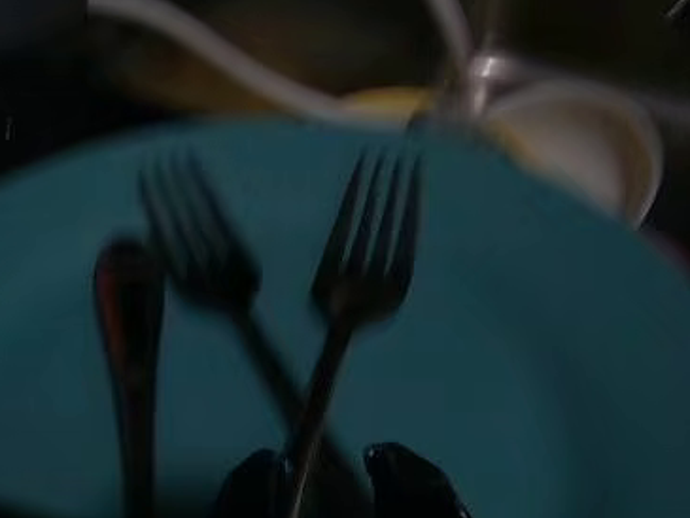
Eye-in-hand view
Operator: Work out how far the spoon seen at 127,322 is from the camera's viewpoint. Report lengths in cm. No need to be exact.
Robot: about 19 centimeters
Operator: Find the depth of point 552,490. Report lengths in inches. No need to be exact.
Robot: about 6 inches
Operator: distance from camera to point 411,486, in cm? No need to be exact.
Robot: about 9 centimeters
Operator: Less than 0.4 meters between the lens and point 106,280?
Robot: yes
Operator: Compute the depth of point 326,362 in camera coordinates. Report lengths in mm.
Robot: about 177 millimeters
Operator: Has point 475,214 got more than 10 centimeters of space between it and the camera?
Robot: yes
